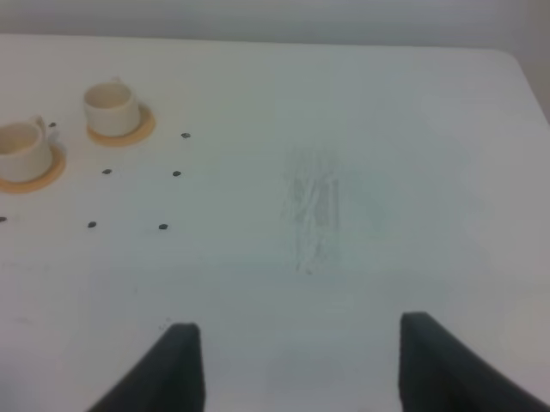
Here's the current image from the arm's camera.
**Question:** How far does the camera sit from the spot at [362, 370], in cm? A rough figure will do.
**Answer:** Estimated at 37 centimetres.

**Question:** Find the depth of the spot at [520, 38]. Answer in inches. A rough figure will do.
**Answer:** Around 28 inches.

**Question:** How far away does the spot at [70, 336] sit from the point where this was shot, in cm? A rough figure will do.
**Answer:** Looks like 39 centimetres.

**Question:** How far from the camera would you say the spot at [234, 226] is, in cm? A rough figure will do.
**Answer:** Approximately 47 centimetres.

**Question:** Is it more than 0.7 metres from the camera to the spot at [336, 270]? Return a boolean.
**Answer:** False

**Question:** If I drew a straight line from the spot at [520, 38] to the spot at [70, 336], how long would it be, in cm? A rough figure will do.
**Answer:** That's roughly 67 centimetres.

